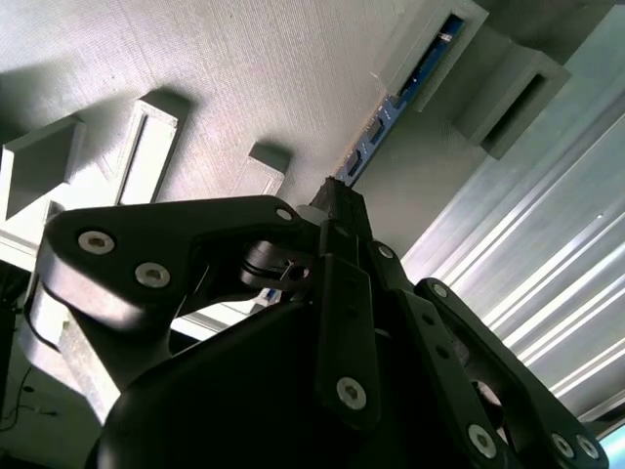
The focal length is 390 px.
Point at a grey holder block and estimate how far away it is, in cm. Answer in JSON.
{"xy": [525, 78], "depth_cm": 12.7}
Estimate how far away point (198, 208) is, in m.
0.10
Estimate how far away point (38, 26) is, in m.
0.15
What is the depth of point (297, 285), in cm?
10.8
